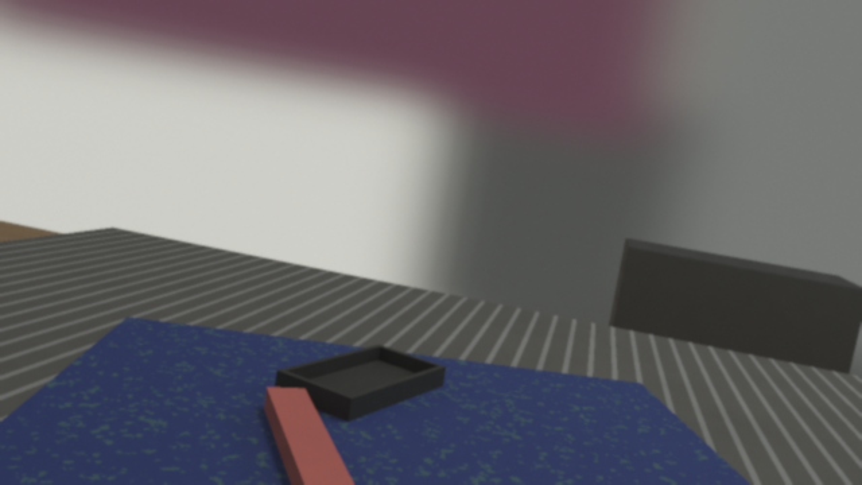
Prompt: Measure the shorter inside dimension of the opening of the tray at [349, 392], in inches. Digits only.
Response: 2.0

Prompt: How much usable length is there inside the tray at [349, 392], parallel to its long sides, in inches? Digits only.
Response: 4.0

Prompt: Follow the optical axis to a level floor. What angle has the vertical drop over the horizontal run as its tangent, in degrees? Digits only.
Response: 8

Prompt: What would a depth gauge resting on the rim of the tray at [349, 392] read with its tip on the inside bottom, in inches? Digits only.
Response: 0.4

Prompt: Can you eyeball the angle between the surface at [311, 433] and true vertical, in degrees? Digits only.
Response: 90

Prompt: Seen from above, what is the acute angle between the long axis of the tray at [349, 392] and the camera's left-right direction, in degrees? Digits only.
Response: 58

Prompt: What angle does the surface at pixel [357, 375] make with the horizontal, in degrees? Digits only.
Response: 0

